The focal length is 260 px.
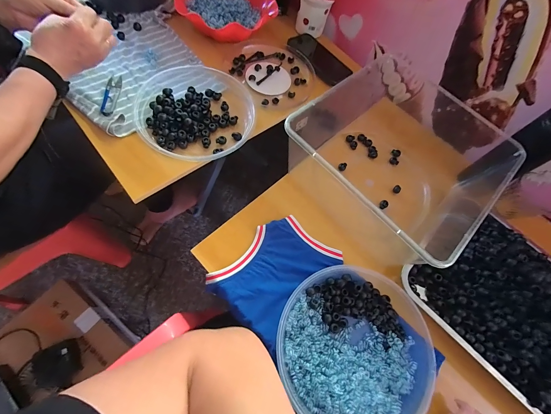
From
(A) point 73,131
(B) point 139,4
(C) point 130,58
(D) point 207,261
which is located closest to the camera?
(D) point 207,261

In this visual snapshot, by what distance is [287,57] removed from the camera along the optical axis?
0.619 metres

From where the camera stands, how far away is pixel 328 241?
47.9 centimetres

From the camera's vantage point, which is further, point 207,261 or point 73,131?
point 73,131

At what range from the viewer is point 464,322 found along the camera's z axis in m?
0.408

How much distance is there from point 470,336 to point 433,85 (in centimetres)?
53.2

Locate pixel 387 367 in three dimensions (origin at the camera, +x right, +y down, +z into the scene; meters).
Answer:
(0.168, 0.241, 0.383)

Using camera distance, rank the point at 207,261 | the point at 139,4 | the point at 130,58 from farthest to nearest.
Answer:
the point at 139,4 → the point at 130,58 → the point at 207,261

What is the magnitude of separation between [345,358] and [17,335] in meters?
0.839

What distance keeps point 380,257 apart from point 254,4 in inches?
27.97

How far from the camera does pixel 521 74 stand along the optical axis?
49.1cm

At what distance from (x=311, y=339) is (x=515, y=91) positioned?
616mm

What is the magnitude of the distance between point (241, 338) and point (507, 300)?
0.444 metres

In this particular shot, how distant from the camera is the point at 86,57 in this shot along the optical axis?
42.0 cm

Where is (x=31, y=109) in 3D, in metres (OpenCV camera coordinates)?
(-0.354, -0.142, 0.371)

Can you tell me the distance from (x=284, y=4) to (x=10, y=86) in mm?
678

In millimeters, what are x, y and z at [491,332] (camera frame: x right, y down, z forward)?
(334, 194, 395)

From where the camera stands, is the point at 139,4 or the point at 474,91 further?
the point at 139,4

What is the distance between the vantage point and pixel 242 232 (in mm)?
450

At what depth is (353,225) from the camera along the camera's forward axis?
472 millimetres

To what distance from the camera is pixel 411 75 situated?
0.628m

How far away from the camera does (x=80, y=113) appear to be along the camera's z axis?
0.455m
